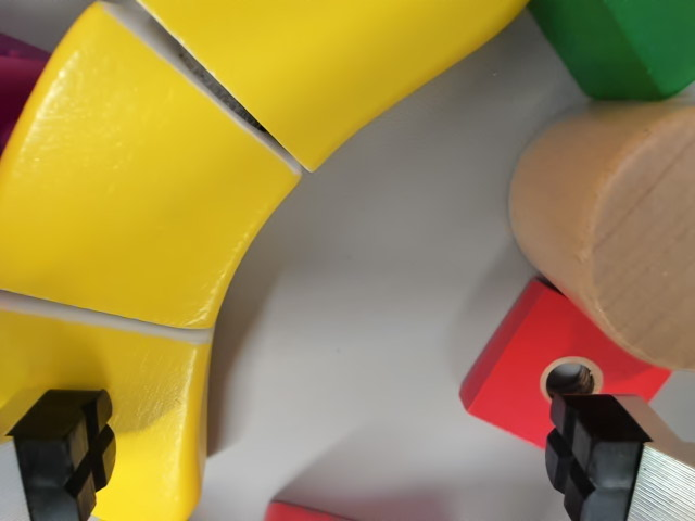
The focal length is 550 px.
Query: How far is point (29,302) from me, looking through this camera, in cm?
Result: It's 9.6cm away.
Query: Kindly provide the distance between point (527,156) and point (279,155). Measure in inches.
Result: The distance is about 2.1in.
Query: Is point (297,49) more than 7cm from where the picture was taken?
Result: Yep
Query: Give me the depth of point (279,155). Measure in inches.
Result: Roughly 3.7in.
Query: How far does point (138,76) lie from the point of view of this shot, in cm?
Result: I'd say 8.4cm.
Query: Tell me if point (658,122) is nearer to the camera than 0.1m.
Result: Yep
